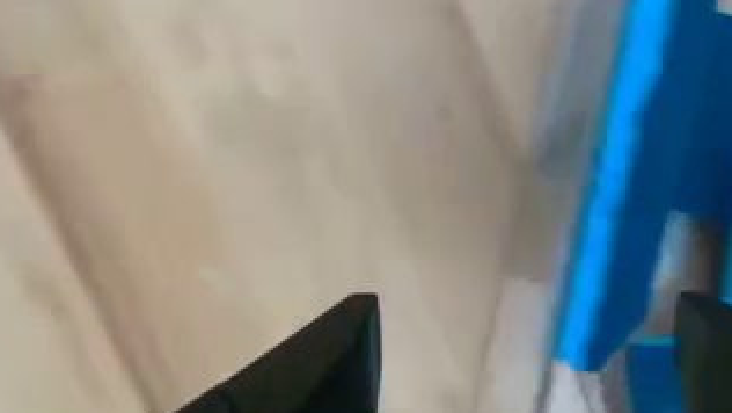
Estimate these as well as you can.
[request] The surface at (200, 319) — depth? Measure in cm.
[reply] 23.9
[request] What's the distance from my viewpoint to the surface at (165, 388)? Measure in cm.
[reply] 24.0
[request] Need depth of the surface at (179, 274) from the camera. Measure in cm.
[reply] 23.7
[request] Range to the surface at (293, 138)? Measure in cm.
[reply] 23.4
